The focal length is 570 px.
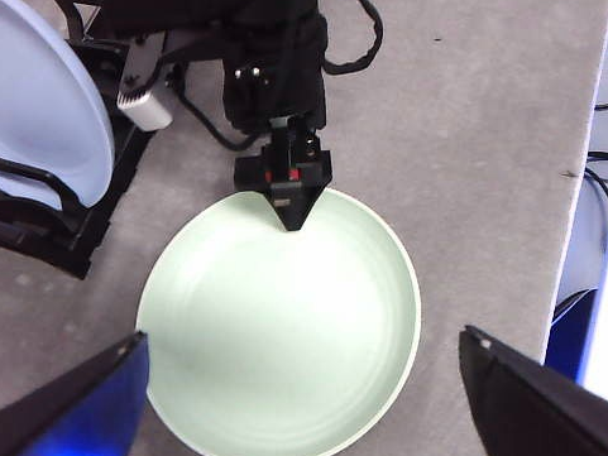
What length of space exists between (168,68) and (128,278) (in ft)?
0.624

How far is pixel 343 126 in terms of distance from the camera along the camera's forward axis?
1.535 feet

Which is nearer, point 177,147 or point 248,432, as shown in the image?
point 248,432

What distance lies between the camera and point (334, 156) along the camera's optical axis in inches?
18.09

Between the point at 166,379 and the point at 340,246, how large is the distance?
156 mm

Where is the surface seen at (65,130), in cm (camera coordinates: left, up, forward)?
(18.3, 7.5, 44.2)

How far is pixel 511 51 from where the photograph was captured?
461mm

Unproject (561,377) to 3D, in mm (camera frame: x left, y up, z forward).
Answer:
(-47, -27, 104)

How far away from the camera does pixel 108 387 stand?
107 mm

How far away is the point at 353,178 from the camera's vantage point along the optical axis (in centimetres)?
44.8

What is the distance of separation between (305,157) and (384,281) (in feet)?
0.339

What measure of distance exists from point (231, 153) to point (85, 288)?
162 mm

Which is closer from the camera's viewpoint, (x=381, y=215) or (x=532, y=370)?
(x=532, y=370)

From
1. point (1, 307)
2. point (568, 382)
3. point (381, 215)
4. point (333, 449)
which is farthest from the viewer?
point (1, 307)

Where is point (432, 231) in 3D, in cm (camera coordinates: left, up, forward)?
(-9.4, -0.3, 41.8)

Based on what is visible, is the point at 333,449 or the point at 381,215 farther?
the point at 381,215

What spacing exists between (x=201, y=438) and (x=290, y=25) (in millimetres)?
261

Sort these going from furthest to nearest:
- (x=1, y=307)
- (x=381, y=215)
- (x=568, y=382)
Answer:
(x=1, y=307) → (x=381, y=215) → (x=568, y=382)

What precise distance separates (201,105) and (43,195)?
15.2 centimetres

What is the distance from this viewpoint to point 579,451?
86 millimetres

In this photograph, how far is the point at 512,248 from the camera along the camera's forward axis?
1.311 feet

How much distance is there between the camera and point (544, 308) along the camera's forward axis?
0.379 metres

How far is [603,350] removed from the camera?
1.208 ft
